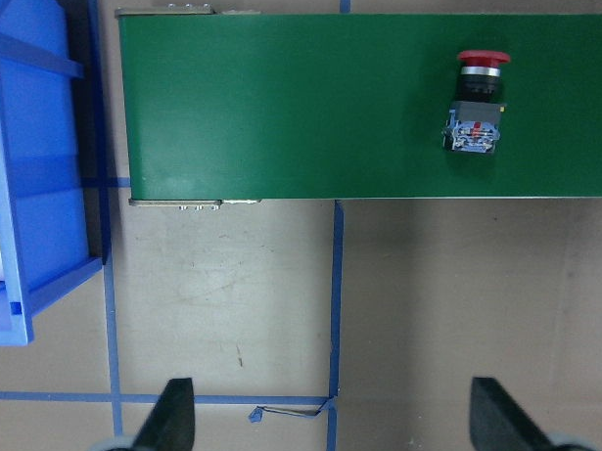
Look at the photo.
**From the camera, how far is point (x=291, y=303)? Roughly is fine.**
Its depth is about 49cm.

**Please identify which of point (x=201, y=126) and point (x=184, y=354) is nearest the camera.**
I'd say point (x=201, y=126).

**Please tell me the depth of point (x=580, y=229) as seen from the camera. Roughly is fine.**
Roughly 47cm from the viewpoint.

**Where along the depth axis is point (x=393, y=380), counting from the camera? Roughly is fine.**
Estimated at 50cm.

